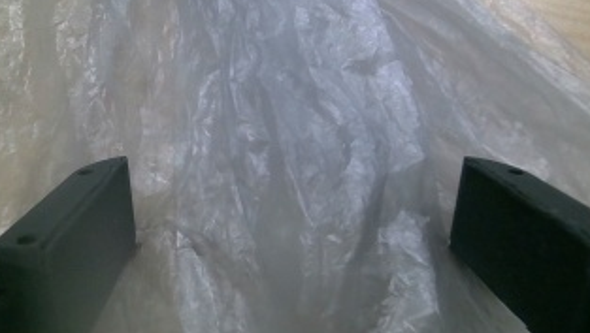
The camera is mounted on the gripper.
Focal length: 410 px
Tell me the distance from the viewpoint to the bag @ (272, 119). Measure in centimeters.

11.0 centimeters

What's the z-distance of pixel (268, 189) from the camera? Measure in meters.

0.098 meters

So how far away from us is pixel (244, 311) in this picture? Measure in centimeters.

8.6 centimeters

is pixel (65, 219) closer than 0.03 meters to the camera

no

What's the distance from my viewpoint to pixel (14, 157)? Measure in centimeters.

10.0 centimeters

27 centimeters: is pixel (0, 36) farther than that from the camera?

no

